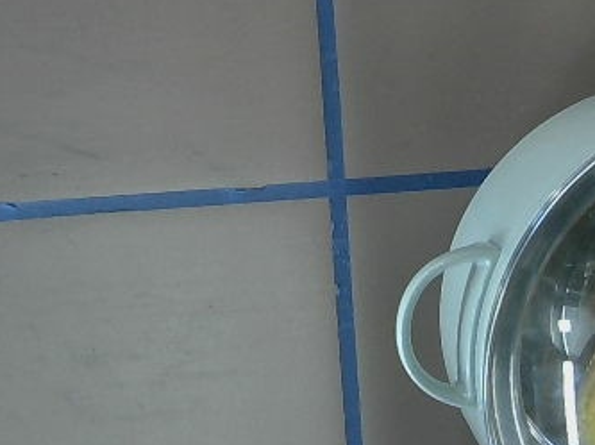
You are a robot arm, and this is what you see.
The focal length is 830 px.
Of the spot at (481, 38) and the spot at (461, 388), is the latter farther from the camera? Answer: No
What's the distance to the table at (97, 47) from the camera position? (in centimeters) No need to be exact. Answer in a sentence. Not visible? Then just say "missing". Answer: Looking through the camera, the table at (97, 47) is about 47 centimeters away.
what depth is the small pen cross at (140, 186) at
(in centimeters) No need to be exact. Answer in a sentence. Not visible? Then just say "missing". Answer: missing
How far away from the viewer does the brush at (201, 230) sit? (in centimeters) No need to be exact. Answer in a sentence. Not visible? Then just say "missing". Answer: missing
